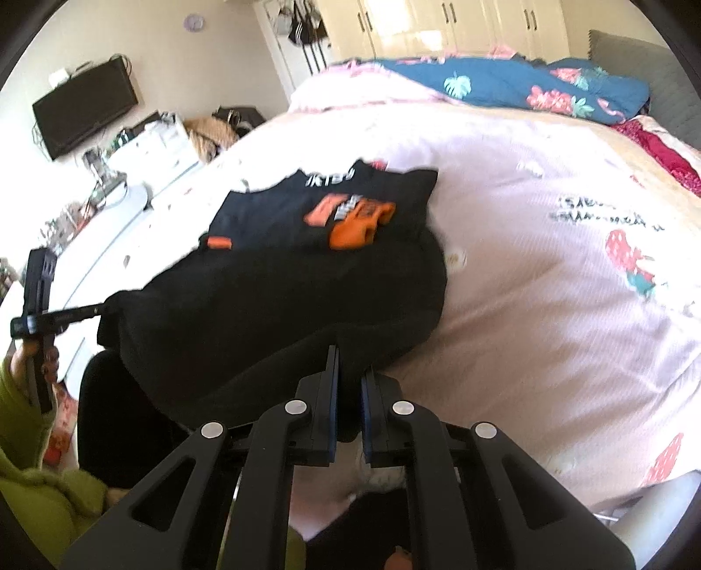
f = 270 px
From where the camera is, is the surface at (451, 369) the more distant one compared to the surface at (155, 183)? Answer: No.
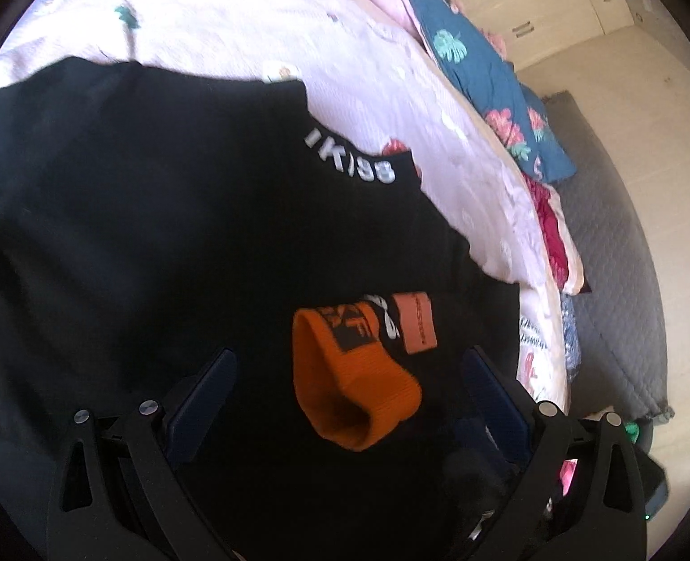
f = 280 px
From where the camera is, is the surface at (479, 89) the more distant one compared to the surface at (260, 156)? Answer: Yes.
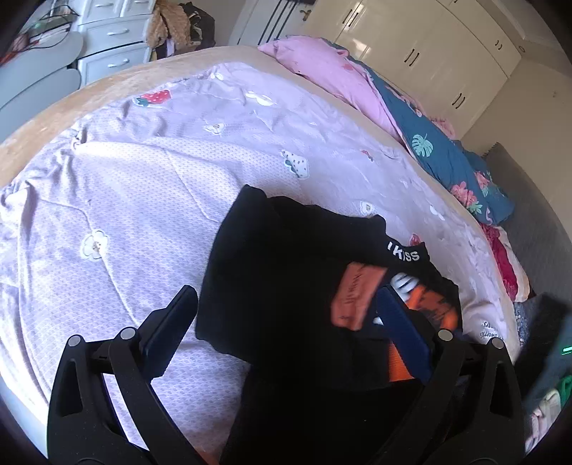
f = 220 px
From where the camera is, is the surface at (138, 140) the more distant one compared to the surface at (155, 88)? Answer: No.
